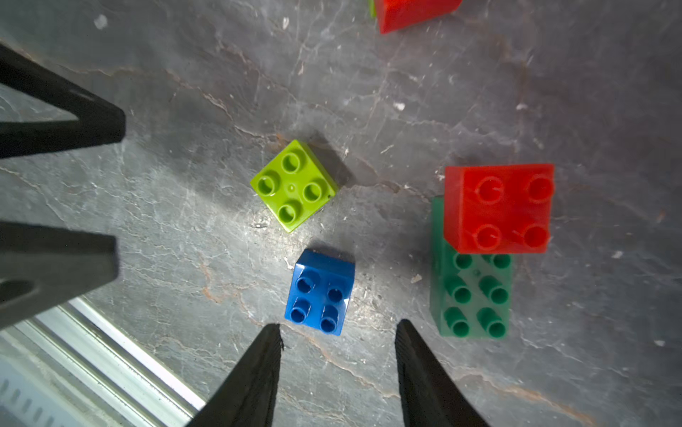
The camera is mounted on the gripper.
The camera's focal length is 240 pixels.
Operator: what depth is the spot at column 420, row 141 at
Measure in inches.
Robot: 4.9 in.
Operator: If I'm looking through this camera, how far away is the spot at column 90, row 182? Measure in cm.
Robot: 15.2 cm.
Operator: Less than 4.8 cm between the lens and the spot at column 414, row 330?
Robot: No.
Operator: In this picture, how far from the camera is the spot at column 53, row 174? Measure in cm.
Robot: 15.4 cm.
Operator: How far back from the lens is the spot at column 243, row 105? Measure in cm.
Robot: 13.3 cm.
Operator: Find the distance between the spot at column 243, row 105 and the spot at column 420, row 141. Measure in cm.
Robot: 9.9 cm.
